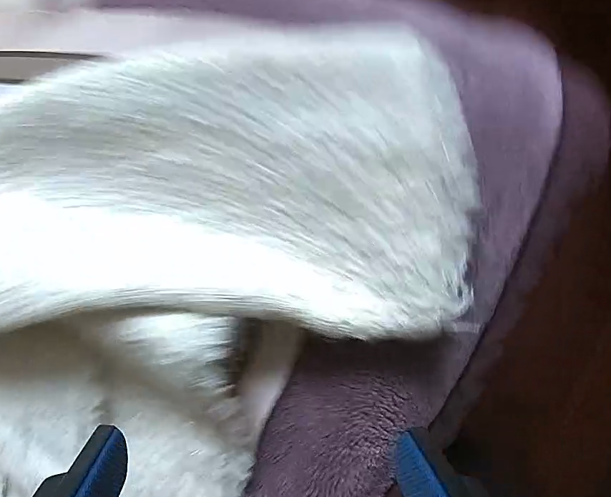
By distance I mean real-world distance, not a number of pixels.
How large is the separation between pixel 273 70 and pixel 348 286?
0.405 feet

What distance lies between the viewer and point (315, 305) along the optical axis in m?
0.215

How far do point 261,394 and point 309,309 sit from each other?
0.071 metres

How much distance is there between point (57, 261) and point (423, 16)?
27.8 centimetres

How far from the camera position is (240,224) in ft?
0.760

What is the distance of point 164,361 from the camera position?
0.701 ft

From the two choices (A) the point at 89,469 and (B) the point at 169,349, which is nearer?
(A) the point at 89,469

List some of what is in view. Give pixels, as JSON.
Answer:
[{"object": "purple bedcover", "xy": [513, 81]}]

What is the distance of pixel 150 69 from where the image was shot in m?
0.246

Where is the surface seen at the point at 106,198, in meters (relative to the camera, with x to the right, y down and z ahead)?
(-0.117, -0.033, 0.248)

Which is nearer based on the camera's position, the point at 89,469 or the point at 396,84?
the point at 89,469

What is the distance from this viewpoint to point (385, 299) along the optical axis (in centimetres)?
20.8

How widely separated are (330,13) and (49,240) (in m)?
0.232

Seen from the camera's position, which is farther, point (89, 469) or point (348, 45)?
point (348, 45)

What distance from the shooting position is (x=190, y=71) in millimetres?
241

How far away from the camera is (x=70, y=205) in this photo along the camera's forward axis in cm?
25.0

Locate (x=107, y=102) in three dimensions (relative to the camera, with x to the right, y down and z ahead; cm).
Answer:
(-11.9, -9.5, 24.9)

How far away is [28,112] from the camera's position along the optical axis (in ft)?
0.837
